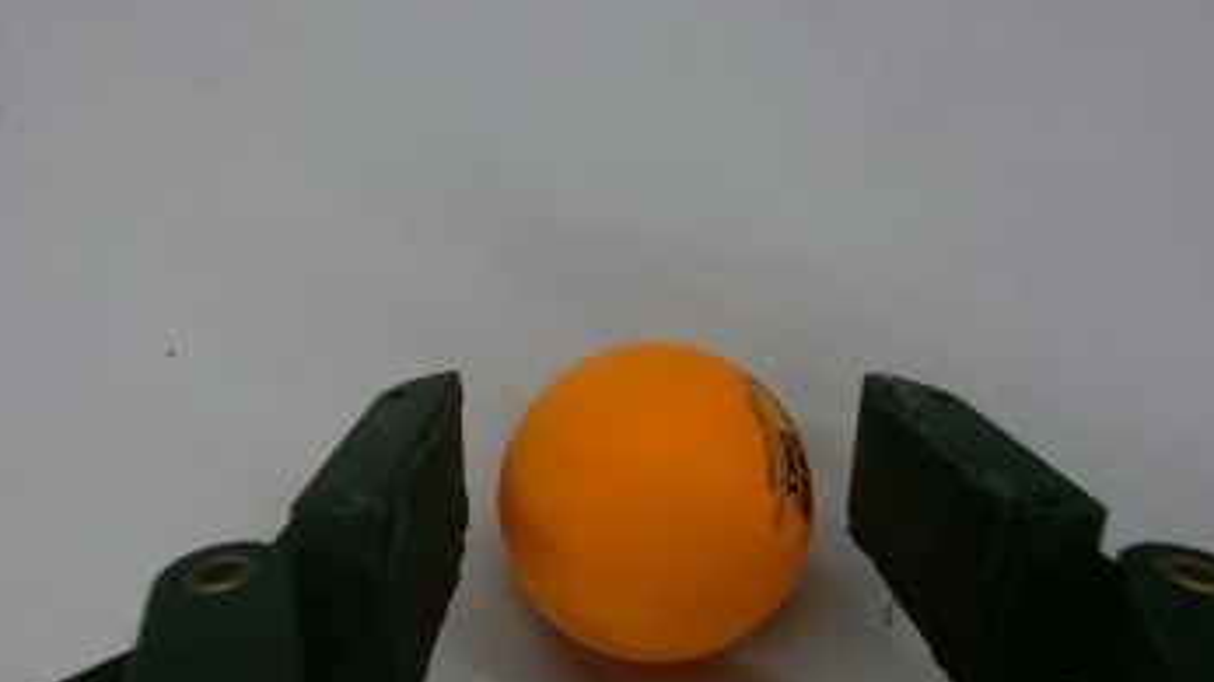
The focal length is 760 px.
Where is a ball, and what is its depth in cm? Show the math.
Position in the image: (655, 501)
Opposite edges: (655, 344), (655, 662)
Span in pixels = 662 - 344 = 318 px
Physical span ≈ 3.8 cm
Depth = focal length * physical span / span in pixels = 760 * 3.8 / 318 = 9.1 cm
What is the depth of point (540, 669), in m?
0.109
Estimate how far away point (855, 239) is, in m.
0.142
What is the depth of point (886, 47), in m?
0.165
